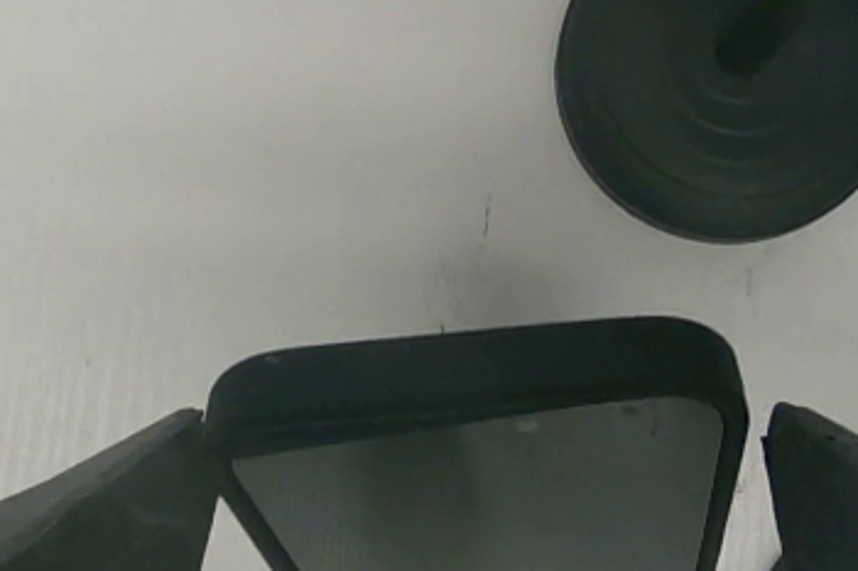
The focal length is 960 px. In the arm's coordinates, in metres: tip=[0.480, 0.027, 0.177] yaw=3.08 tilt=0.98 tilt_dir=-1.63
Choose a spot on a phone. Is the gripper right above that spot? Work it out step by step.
Phone: pixel (486, 528)
Going straight down, the gripper lands at: (491, 432)
Offset right in the picture ≈ -0.001 m
Offset up in the picture ≈ -0.016 m
Picture right, in the arm's axes = (cos(yaw), sin(yaw)) = (cos(3.08), sin(3.08)) = (-0.998, 0.062)
Picture up, in the arm's axes = (-sin(yaw), cos(yaw)) = (-0.062, -0.998)
Move = offset right × picture right + offset up × picture up = -0.001 × (-0.998, 0.062) + (-0.016) × (-0.062, -0.998) = (0.002, 0.016) m
Goal = tip + move = (0.480, 0.027) + (0.002, 0.016) = (0.482, 0.043) m
Length of the move = √(0.002² + 0.016²) = 0.016 m
Lined up (within 0.02 m)? 0.016 < 0.02, so yes
